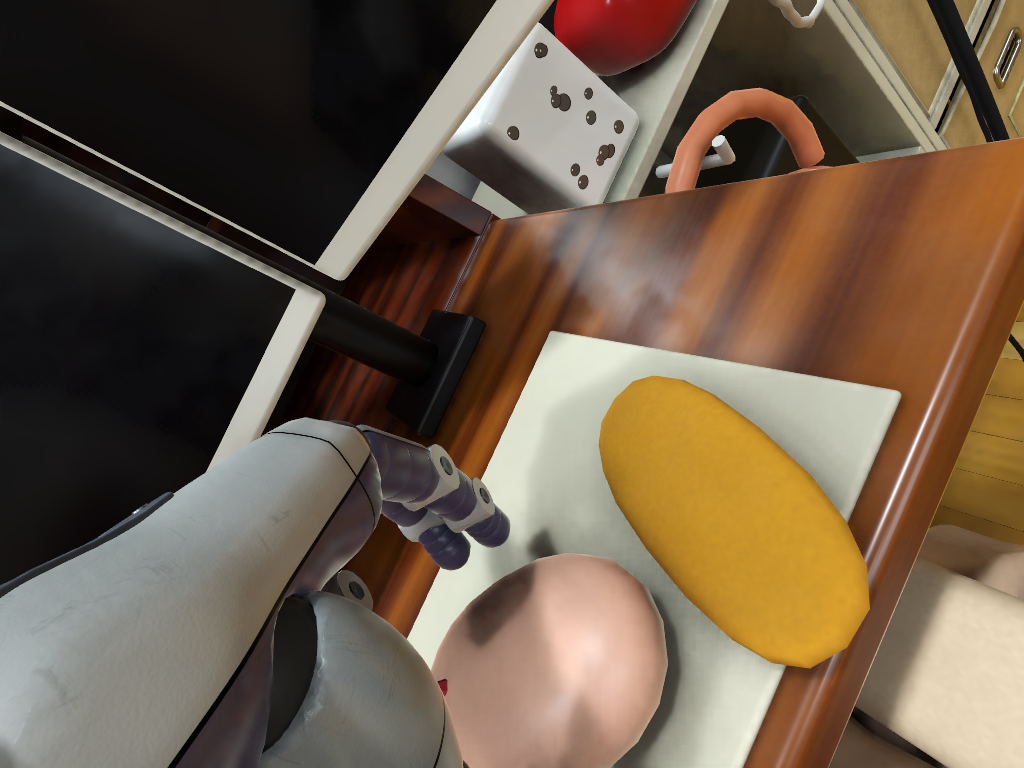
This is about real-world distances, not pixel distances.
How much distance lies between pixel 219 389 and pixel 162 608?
0.184 metres

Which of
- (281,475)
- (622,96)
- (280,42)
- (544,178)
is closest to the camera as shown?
(281,475)

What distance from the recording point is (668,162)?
3.056 feet

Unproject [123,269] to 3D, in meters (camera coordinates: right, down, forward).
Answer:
(-0.143, -0.042, 0.215)

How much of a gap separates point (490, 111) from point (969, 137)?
25.78 inches

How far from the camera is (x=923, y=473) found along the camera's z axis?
0.474ft

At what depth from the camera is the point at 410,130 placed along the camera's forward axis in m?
0.193

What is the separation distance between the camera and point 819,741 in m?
0.142

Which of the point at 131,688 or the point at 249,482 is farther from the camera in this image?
the point at 249,482

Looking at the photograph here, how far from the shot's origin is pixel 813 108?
24.38 inches

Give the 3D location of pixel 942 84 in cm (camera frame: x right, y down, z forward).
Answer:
(49.7, -34.6, 67.4)

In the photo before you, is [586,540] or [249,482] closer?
[249,482]

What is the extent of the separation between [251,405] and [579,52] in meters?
0.460

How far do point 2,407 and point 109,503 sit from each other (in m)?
0.049

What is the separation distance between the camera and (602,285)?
0.281m

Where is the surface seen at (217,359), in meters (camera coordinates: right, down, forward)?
(-0.119, -0.010, 0.235)

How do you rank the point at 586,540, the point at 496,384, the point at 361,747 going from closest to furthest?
the point at 361,747 → the point at 586,540 → the point at 496,384

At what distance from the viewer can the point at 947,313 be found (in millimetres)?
152

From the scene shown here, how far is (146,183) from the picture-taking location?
61.1 cm

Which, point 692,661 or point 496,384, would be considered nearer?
point 692,661

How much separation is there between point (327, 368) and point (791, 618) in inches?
22.36

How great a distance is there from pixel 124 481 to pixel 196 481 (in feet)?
0.502

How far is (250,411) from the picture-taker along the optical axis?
0.244m
